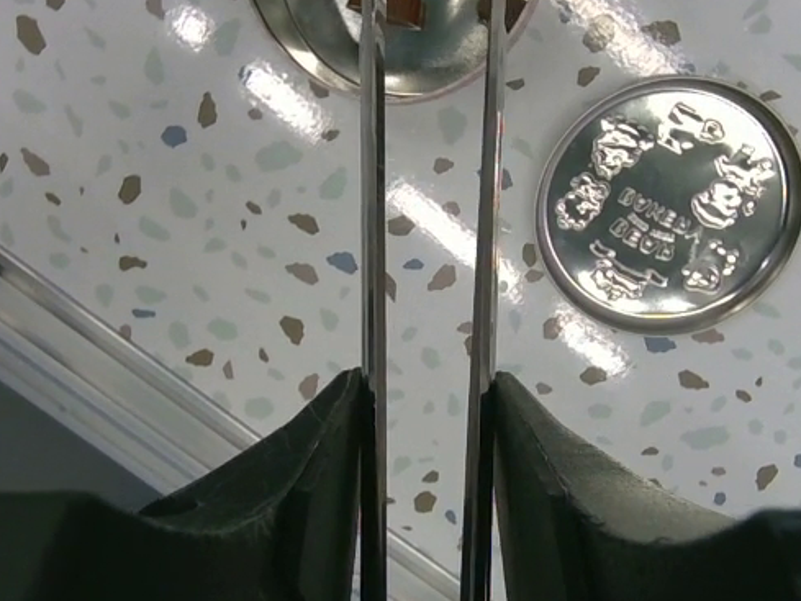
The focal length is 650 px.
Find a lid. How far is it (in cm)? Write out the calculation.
Position in the image: (674, 197)
Endpoints: (671, 77), (671, 331)
Size in the image = 331 - 77 = 254 px
Actual size ≈ 13.8 cm
Depth = focal length × actual size / size in the image = 650 × 13.8 / 254 = 35.3 cm
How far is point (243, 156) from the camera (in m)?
0.369
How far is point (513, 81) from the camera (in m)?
0.334
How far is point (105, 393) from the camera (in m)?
0.436
